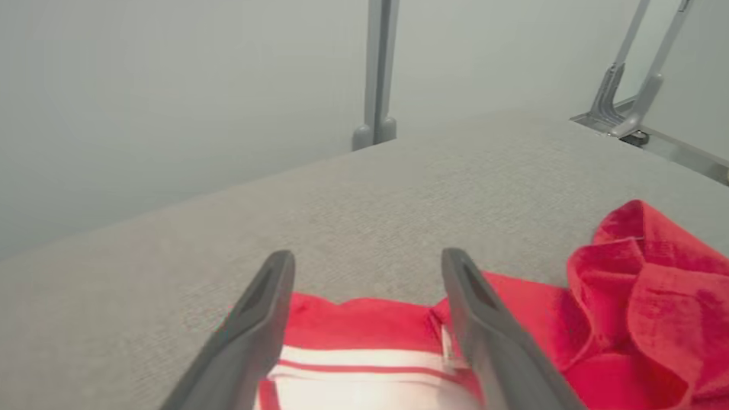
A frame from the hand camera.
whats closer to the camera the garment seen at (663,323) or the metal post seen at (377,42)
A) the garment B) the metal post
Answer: A
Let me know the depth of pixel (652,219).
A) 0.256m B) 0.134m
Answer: A
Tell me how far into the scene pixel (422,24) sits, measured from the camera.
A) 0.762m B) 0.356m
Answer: A
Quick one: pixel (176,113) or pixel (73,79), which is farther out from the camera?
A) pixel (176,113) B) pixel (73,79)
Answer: A
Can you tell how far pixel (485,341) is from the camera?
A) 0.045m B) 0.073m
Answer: B
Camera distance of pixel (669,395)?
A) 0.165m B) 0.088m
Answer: A
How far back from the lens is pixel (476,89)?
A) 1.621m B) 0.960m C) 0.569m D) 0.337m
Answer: B
